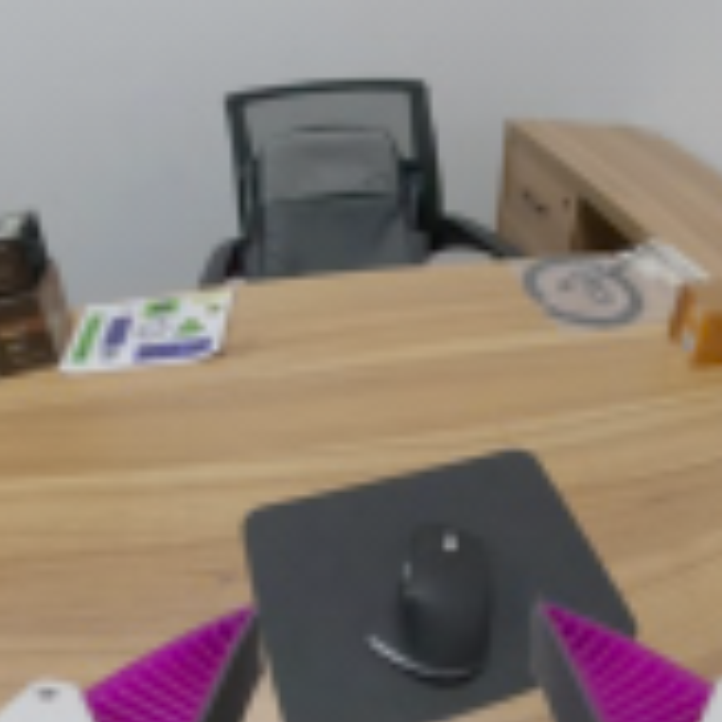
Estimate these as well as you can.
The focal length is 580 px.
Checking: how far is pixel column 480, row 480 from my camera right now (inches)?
That's 18.5 in.

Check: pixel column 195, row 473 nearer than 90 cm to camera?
yes

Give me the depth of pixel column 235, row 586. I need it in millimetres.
It's 398 mm away.

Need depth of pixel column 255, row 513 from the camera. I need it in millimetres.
448 mm or so.

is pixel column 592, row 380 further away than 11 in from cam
yes

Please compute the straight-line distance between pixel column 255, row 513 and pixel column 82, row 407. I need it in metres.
They're about 0.244 m apart.

